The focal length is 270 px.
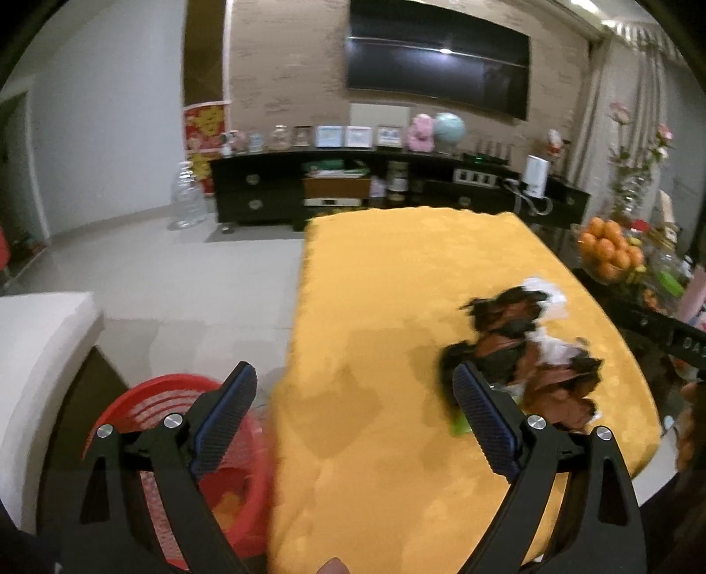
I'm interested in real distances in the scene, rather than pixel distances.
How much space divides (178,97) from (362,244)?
1.891 m

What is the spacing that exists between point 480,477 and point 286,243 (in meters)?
1.295

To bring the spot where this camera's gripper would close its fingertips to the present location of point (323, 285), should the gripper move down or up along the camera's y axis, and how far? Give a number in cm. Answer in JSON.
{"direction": "up", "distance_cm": 4.6}

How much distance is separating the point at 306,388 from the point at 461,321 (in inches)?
8.30

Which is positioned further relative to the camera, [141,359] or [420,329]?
[141,359]

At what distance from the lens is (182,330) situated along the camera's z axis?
826mm

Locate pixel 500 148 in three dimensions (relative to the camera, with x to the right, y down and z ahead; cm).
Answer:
(93.6, -92.7, 137.9)

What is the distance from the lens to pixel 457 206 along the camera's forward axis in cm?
132.8

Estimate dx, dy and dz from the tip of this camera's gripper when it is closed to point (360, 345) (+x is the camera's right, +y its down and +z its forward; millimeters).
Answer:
(8, 21, 167)

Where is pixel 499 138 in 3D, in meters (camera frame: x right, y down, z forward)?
(1.040, -1.103, 1.508)

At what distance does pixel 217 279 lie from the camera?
1.073m

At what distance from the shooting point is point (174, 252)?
127.1 centimetres

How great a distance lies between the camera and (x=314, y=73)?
125.9 centimetres

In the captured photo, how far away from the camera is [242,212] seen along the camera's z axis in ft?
4.395

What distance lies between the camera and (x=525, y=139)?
148.9 cm

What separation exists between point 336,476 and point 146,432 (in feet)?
0.552

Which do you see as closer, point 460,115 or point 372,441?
point 372,441

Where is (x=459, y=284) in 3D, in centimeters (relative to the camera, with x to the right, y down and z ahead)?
(16.3, -1.4, 39.9)

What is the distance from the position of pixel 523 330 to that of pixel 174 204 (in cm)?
193.1

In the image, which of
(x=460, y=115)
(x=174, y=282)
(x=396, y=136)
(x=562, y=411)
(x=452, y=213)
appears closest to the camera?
(x=562, y=411)

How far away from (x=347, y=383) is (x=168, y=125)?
83.27 inches

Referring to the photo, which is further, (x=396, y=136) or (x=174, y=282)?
(x=396, y=136)

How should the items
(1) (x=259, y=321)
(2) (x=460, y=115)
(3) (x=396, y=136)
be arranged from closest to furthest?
(1) (x=259, y=321), (3) (x=396, y=136), (2) (x=460, y=115)

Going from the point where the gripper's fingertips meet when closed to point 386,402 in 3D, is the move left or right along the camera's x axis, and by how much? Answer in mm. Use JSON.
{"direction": "right", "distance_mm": 31}

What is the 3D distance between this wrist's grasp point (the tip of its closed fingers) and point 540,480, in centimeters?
9.9

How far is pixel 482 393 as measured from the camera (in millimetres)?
85

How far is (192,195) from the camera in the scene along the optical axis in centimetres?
147.5
